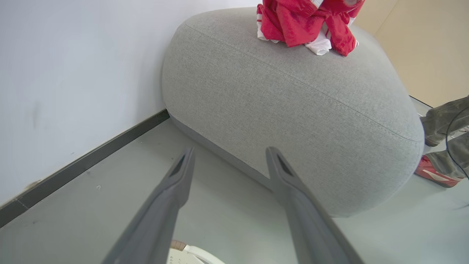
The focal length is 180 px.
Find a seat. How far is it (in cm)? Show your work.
Pixel: (292, 110)
Endpoints: (169, 43), (421, 155)
Apparent size = √((421 - 169)² + (155 - 43)²) = 276 px
Physical size ≈ 49.4 cm
Distance from the camera = focal length × physical size / apparent size = 180 × 49.4 / 276 = 32.2 cm
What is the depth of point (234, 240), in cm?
39.4
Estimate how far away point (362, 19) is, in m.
1.417
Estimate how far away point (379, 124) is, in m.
0.271
